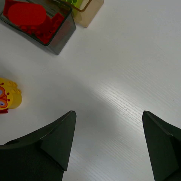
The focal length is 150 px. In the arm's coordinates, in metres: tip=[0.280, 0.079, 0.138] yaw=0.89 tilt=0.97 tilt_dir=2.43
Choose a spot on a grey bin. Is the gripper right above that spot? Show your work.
Grey bin: at (37, 22)
Going straight down, the gripper lands at: (106, 111)
Gap right in the image ≈ -0.119 m
Gap up in the image ≈ 0.151 m
Image right, in the arm's axes = (cos(yaw), sin(yaw)) = (cos(0.89), sin(0.89)) = (0.629, 0.777)
Image up, in the arm's axes = (-sin(yaw), cos(yaw)) = (-0.777, 0.629)
Move = gap right × image right + gap up × image up = -0.119 × (0.629, 0.777) + 0.151 × (-0.777, 0.629) = (-0.192, 0.003) m
New position = tip + move = (0.280, 0.079) + (-0.192, 0.003) = (0.088, 0.082) m
Length of the move = √((-0.192)² + 0.003²) = 0.192 m
Lined up (within 0.02 m)? 0.192 ≥ 0.02, so no
